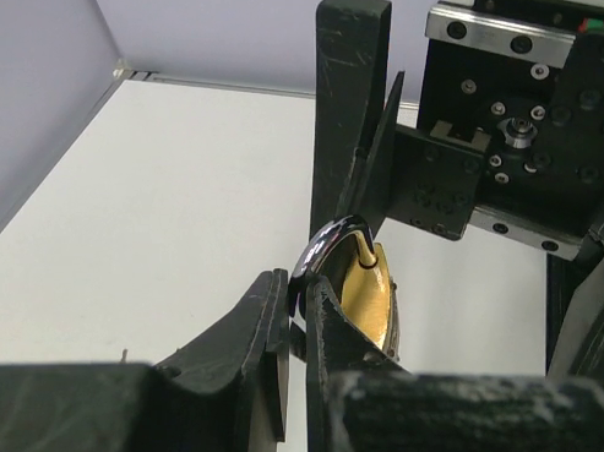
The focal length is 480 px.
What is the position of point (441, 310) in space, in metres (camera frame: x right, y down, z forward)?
(0.153, 0.092, 0.520)

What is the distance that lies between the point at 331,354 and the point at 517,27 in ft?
0.383

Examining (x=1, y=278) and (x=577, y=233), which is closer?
(x=577, y=233)

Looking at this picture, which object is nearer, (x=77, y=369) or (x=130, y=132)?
(x=77, y=369)

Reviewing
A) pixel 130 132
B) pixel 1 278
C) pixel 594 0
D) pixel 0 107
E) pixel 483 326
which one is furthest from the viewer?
pixel 130 132

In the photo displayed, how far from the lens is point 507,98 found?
0.164 meters

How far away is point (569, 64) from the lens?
5.39 inches

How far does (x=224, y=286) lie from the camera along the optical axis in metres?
0.570

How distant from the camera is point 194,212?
646 mm

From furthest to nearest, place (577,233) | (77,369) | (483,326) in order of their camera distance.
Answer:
(483,326) > (577,233) > (77,369)

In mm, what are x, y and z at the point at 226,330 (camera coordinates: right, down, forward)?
(-15, 21, 97)

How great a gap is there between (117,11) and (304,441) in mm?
906

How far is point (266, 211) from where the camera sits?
2.078ft

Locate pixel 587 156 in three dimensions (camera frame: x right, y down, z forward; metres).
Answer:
(0.094, -0.023, 0.155)

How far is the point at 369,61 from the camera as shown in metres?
0.149

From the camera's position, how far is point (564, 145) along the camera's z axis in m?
0.156

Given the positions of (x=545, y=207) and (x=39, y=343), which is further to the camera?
(x=39, y=343)

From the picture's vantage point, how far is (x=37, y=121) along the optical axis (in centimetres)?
73.8

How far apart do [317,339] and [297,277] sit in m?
0.046

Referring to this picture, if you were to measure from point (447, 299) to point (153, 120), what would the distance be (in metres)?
0.531

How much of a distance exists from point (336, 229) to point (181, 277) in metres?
0.468

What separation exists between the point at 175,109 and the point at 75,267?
31.0cm

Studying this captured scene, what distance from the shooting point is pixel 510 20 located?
5.67 inches
